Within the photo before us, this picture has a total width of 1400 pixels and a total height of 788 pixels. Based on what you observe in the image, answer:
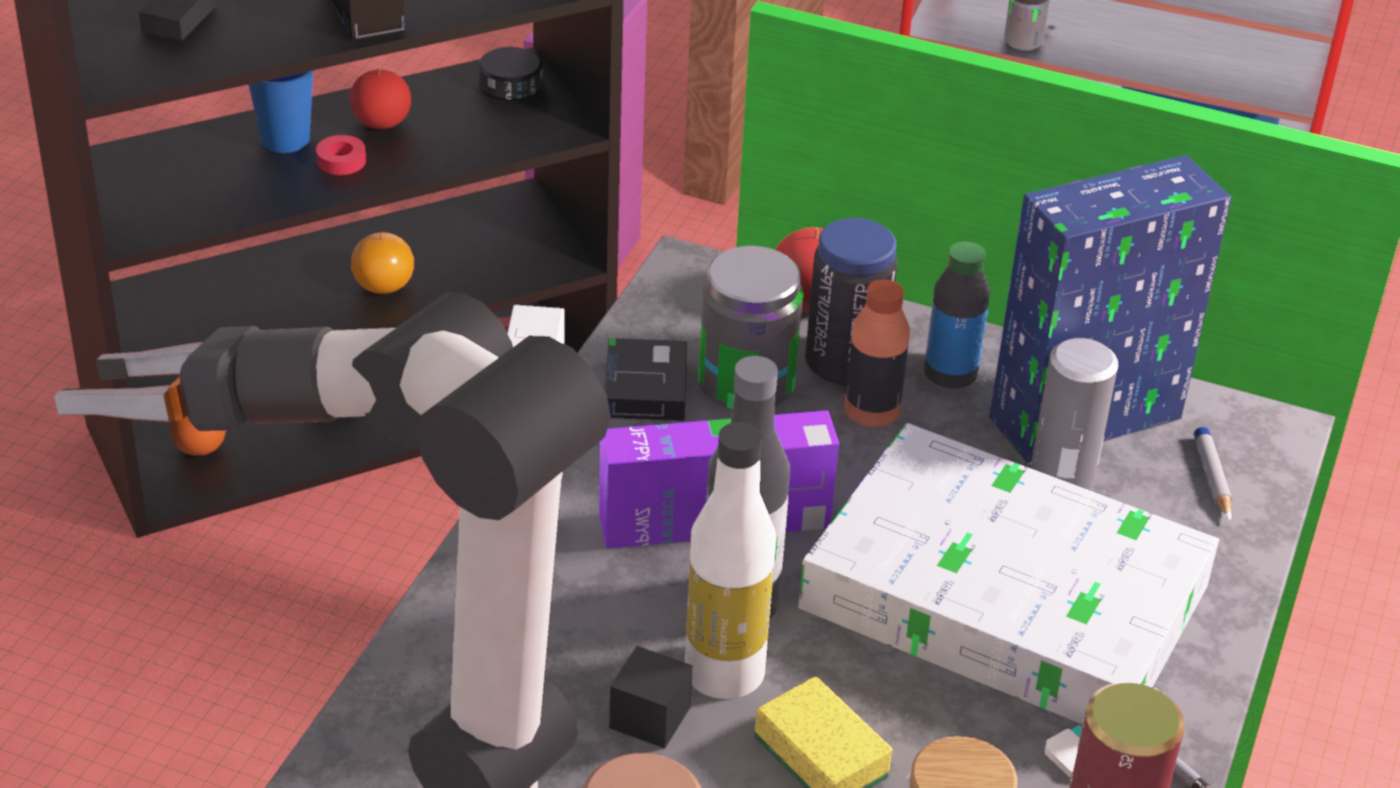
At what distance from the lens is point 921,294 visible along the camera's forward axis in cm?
240.0

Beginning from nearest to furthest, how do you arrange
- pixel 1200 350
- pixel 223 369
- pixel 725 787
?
pixel 223 369, pixel 725 787, pixel 1200 350

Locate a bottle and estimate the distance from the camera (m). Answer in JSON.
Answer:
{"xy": [878, 357], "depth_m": 1.921}

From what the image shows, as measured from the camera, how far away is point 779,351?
6.353ft

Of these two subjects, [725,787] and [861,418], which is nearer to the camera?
[725,787]

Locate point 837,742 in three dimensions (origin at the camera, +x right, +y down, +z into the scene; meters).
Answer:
(0.097, 0.247, 1.654)

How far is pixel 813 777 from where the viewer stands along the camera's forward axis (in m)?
1.643

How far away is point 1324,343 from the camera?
2250mm

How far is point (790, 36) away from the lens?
7.460 feet

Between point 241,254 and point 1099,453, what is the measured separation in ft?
5.269

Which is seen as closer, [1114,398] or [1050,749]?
[1050,749]

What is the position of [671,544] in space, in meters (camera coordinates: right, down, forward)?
(-0.023, 0.119, 1.848)

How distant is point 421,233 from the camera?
10.557 ft

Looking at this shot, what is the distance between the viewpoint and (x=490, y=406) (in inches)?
49.46

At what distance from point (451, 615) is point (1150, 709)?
1.763ft

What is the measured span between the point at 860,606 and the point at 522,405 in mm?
566

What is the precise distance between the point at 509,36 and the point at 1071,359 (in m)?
2.392

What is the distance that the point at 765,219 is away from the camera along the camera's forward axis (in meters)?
2.419
